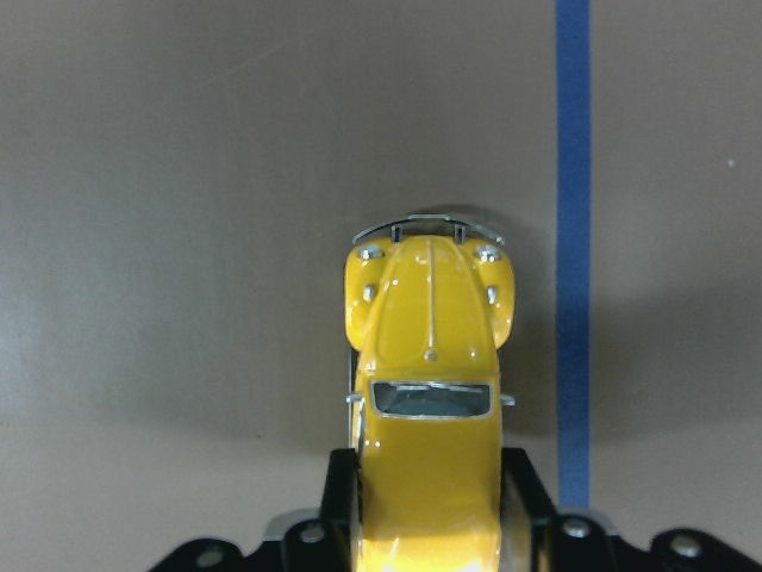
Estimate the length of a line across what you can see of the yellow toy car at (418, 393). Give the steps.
Actual size ≈ 3.8 cm
Opposite edges: (353, 393), (499, 393)
Size in pixels = 499 − 353 = 146 px
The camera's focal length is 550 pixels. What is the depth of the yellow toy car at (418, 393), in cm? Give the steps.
Depth = focal length × actual size / size in pixels = 550 × 3.8 / 146 = 14.3 cm
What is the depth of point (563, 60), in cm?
16.4
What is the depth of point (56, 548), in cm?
18.6
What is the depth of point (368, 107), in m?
0.17
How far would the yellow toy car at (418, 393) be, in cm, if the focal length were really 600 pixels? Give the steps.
Depth = focal length × actual size / size in pixels = 600 × 3.8 / 146 = 15.6 cm
